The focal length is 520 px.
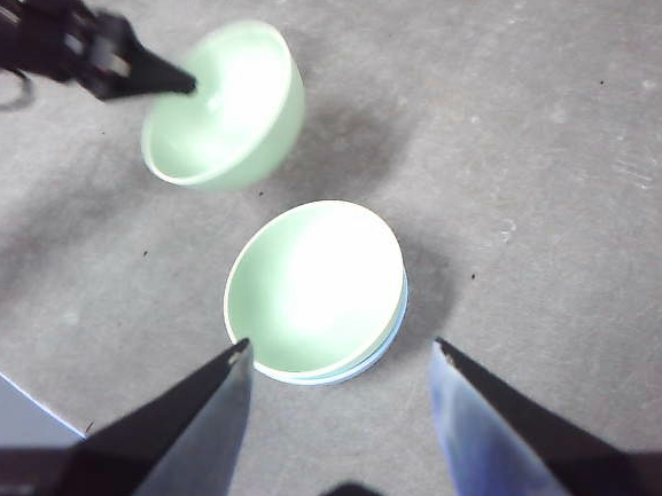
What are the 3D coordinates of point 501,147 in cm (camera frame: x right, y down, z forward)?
(15.6, -9.2, 47.0)

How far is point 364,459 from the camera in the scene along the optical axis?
14.45 inches

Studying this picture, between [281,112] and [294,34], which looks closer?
[281,112]

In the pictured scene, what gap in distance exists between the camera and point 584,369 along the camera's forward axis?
0.364 m

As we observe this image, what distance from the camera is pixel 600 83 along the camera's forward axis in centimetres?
48.4

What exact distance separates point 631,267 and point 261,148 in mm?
294

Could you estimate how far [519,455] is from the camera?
83mm

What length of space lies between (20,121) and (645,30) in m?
0.697

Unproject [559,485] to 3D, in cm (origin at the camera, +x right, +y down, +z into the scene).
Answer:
(3.2, 3.3, 7.2)

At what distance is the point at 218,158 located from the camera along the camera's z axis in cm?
47.7

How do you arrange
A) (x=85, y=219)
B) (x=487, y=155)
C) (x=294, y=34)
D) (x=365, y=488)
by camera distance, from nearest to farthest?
(x=365, y=488) → (x=487, y=155) → (x=85, y=219) → (x=294, y=34)

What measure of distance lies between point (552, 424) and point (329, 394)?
0.318 meters

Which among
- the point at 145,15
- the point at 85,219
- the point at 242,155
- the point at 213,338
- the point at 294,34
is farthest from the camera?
the point at 145,15

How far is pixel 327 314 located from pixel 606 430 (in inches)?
8.20

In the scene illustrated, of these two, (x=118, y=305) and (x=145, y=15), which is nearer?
(x=118, y=305)

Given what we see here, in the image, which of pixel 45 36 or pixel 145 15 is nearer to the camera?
pixel 45 36

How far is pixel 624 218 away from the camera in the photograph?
16.21 inches

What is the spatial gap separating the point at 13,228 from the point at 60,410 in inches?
8.66

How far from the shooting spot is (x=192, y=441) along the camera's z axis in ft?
0.294

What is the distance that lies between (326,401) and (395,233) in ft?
0.506

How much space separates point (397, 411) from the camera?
37.8cm

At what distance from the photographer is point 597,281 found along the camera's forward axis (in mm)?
392

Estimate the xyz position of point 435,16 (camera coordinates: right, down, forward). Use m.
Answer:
(0.116, -0.259, 0.578)
